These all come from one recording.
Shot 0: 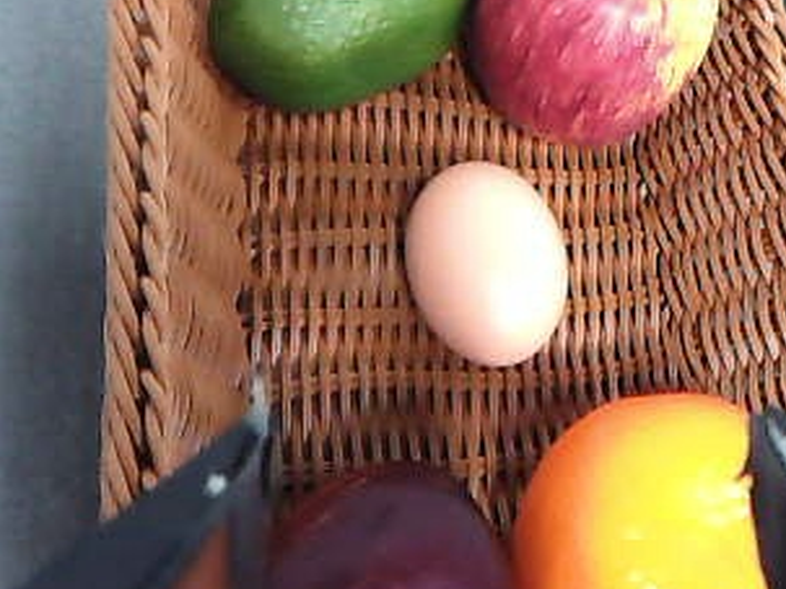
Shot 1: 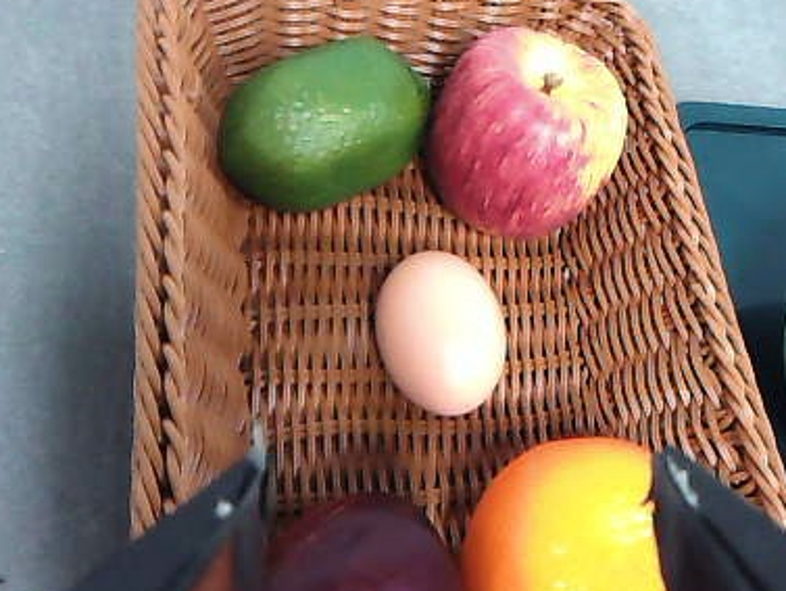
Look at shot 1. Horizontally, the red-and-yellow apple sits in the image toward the right.
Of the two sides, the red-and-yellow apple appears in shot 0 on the right.
